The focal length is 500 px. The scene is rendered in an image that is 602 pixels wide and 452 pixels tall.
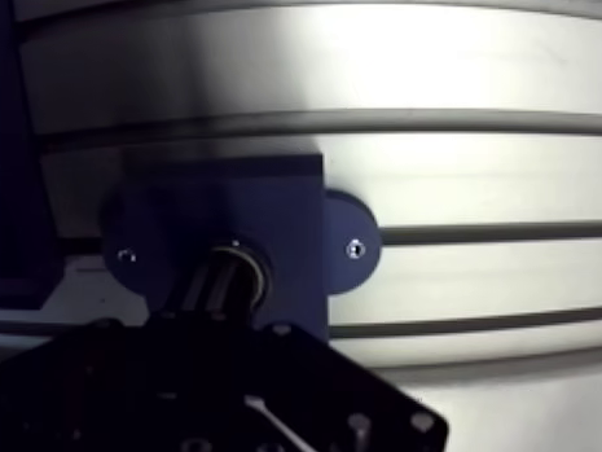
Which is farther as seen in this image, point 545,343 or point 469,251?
point 545,343

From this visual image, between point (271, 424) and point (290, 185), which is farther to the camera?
point (290, 185)

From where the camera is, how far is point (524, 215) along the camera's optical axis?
0.200 meters

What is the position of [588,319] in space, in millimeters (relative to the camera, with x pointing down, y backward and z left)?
(49, -227, -152)

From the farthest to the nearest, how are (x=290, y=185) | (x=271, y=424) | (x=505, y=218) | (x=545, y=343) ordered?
(x=545, y=343), (x=505, y=218), (x=290, y=185), (x=271, y=424)

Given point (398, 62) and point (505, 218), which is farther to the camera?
point (505, 218)

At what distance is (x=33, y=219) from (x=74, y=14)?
0.287 ft

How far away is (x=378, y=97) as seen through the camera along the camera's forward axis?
0.181 m

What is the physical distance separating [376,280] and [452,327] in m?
0.050

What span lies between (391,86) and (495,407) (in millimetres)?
174

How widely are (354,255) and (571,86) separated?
0.115 metres

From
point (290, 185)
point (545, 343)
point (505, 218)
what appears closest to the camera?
point (290, 185)

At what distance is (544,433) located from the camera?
9.73 inches

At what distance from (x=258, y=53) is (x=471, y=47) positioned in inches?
3.15

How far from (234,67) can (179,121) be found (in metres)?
0.032

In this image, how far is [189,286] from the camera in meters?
0.158

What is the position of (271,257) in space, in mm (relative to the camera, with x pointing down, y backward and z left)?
(11, -183, 11)

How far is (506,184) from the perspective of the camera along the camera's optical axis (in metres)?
0.195

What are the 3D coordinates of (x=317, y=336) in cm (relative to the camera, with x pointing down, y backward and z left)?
(4.4, -19.8, -0.7)

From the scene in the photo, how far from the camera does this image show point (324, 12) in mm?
167

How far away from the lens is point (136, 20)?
0.557ft

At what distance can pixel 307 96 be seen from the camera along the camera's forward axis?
181mm

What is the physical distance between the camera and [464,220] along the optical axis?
0.202 meters
